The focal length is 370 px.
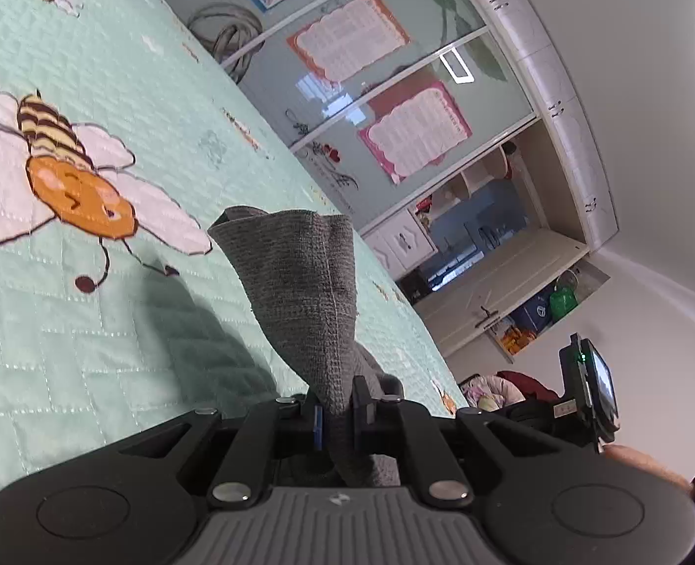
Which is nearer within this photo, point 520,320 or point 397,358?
point 397,358

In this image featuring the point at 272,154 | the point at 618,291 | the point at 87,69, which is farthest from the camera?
the point at 618,291

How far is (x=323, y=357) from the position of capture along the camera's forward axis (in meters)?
0.116

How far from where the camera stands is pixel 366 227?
229.1cm

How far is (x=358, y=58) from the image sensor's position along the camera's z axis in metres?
1.881

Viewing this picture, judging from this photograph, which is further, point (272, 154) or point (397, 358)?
point (272, 154)

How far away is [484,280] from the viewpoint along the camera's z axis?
3.043 meters

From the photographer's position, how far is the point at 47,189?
118 millimetres

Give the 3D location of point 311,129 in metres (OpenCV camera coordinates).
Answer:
(-0.206, -0.905, 2.021)

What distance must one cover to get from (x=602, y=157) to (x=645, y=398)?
1.817 meters

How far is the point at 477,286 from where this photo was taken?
9.924 feet

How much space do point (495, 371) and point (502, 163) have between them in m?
1.481

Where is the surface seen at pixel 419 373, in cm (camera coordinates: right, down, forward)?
(14.9, 18.7, 72.9)

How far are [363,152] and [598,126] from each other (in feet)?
5.901

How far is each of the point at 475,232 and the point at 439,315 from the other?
1240 mm

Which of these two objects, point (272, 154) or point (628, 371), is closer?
point (272, 154)

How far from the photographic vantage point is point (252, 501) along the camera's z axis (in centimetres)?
5.5

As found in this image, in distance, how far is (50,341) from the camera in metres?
0.088

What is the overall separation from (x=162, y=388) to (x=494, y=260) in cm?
336.1

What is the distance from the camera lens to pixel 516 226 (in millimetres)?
3501

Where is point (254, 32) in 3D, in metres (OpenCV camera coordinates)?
(-0.533, -1.460, 1.723)

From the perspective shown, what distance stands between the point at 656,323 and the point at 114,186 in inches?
108.58

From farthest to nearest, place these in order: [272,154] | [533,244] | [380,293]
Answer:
1. [533,244]
2. [380,293]
3. [272,154]
